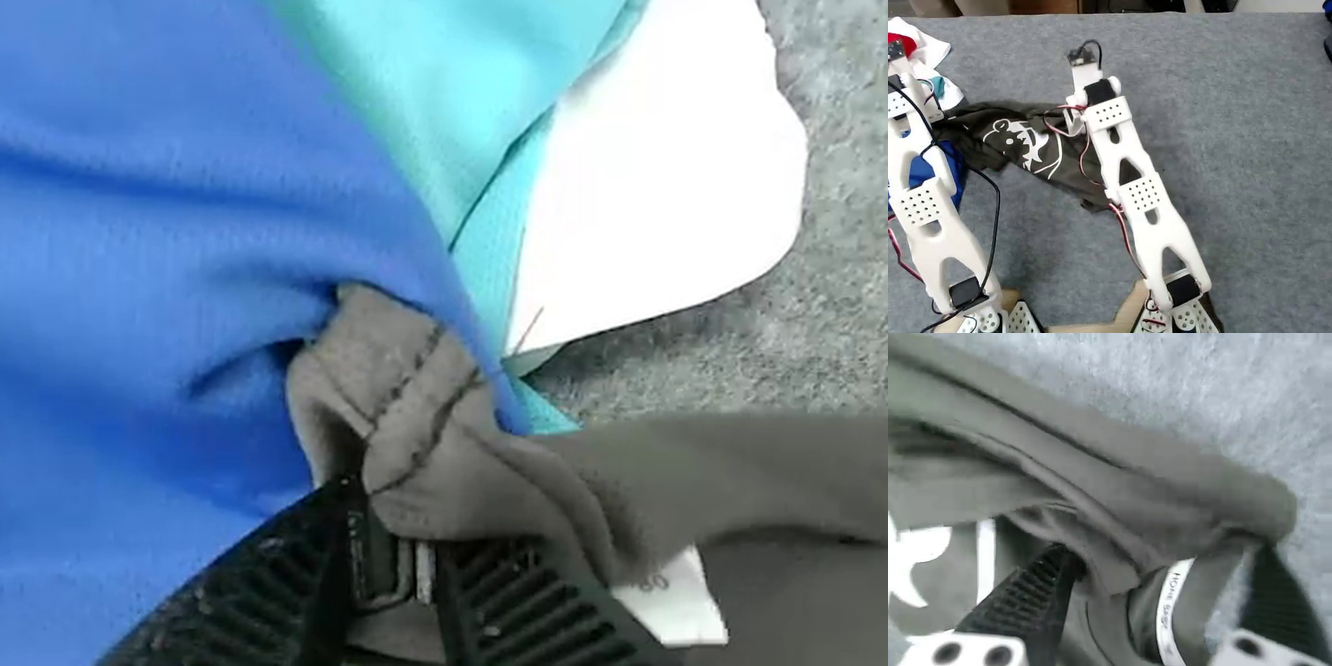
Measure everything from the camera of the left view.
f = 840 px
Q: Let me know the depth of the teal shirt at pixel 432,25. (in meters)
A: 0.118 m
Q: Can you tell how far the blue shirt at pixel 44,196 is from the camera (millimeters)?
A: 109 mm
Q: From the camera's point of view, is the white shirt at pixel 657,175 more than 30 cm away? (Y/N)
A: N
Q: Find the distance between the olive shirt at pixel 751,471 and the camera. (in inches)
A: 5.2 in
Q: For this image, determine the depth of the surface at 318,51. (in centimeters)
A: 11.4 cm
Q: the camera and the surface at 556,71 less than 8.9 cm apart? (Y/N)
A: N
